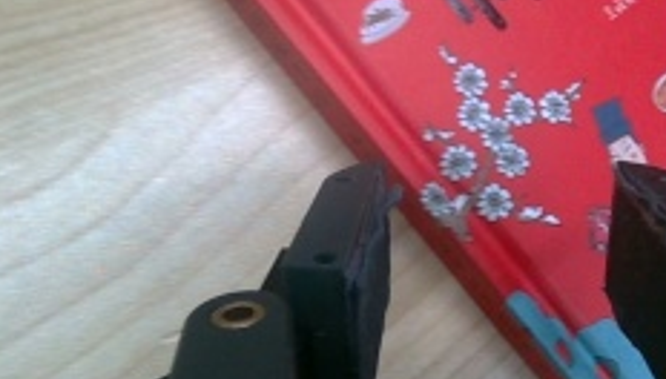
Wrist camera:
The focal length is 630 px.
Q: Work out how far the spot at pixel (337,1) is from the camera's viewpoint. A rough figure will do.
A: About 5 inches.
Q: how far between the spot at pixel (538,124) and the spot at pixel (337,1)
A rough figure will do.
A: I get 2 inches.
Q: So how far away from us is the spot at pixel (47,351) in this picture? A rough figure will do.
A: Looks like 4 inches.
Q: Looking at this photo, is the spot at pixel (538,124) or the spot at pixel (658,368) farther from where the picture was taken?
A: The spot at pixel (538,124) is further away.
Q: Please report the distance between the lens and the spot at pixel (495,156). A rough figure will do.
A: Its depth is about 5 inches.
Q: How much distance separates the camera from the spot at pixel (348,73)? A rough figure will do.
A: Its depth is about 5 inches.
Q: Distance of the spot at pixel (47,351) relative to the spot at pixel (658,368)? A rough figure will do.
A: I'd say 4 inches.
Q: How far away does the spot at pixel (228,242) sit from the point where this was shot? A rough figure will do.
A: Looks like 5 inches.
